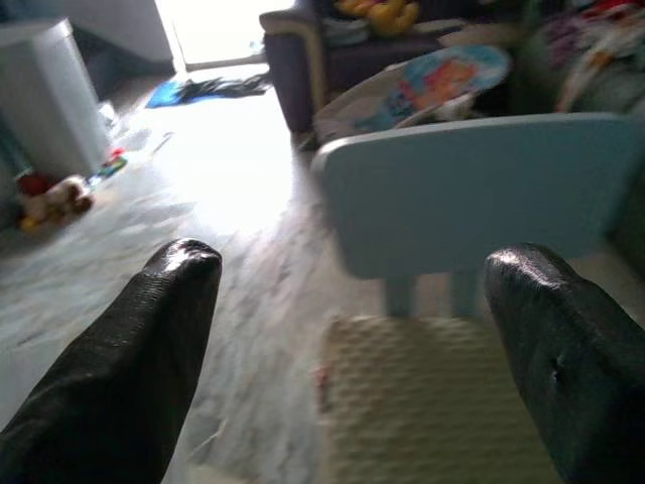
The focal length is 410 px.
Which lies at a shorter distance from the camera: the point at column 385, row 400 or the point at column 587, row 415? point at column 587, row 415
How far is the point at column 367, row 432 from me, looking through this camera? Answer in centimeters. 44.9
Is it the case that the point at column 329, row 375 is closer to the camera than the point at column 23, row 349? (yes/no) yes
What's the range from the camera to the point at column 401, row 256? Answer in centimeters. 53.0
